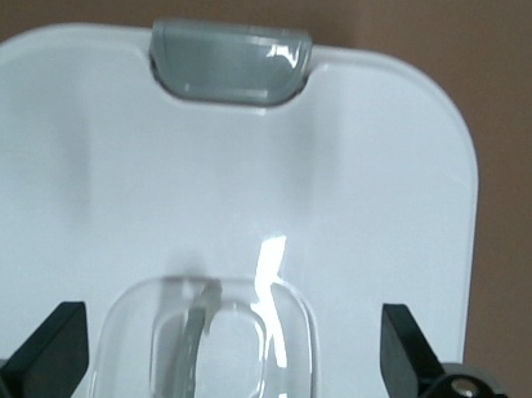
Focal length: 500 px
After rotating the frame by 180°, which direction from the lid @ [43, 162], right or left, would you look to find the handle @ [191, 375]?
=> left
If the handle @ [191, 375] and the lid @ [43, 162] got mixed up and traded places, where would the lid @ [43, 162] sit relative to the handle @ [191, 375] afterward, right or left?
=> right
